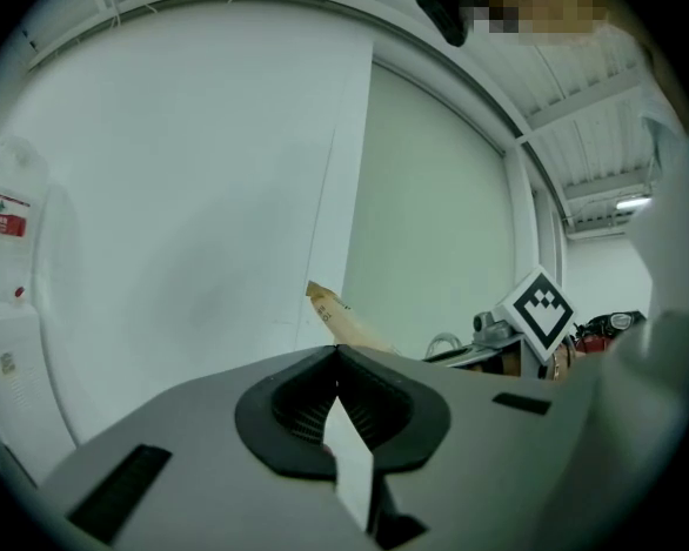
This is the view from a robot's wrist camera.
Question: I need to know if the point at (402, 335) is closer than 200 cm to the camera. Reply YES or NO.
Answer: YES.

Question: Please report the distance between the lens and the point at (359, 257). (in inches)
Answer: 24.3 in.

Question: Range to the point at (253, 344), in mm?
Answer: 367 mm.

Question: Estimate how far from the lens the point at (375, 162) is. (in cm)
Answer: 65.2 cm.

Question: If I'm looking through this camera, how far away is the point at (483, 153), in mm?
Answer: 1052 mm.

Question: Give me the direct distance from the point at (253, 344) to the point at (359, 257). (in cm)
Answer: 42.4 cm.

